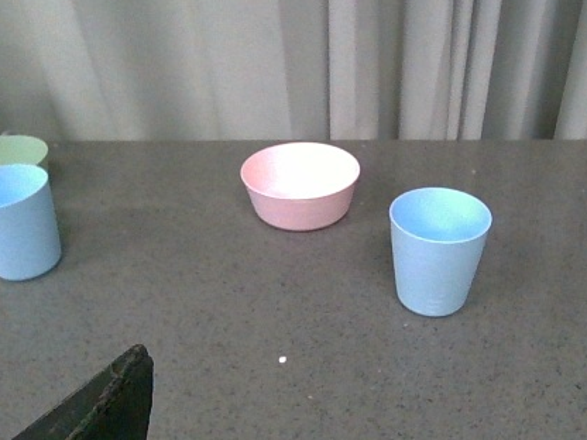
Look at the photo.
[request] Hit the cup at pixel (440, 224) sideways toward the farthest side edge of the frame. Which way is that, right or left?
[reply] Left.
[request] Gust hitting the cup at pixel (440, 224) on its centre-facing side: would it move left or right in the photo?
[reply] Right.
